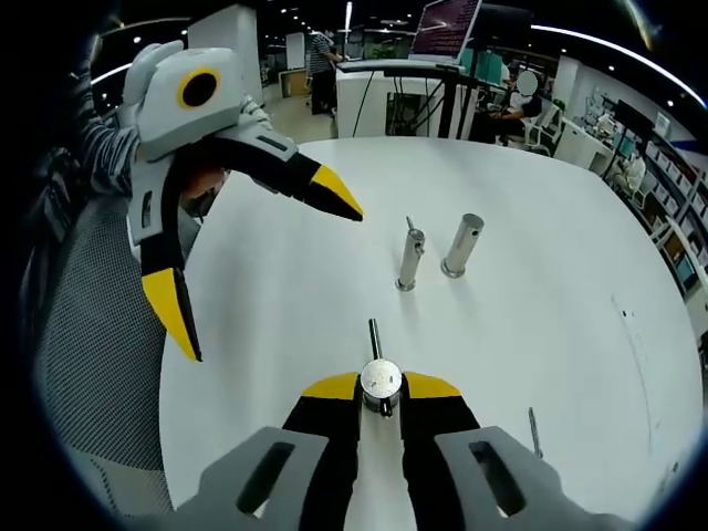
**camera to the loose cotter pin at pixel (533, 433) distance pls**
approximately 122 mm

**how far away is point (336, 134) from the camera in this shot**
approximately 2255 mm

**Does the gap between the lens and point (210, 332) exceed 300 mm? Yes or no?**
no

